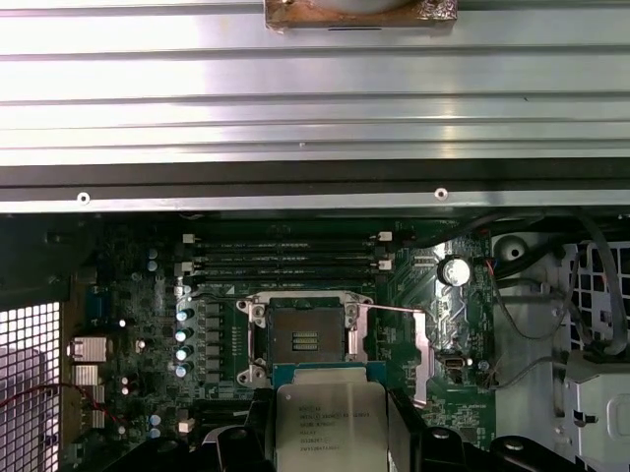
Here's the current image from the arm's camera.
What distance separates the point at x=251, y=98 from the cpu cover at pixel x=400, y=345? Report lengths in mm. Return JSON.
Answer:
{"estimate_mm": 230}
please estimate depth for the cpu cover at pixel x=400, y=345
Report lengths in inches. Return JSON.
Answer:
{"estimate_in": 11.5}
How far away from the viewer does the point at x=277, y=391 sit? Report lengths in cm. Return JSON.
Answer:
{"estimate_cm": 14.4}
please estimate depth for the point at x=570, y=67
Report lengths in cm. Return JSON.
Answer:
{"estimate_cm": 31.8}
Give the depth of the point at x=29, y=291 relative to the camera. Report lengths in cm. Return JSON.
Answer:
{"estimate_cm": 22.7}
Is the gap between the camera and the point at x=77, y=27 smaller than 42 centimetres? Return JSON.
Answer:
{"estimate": true}
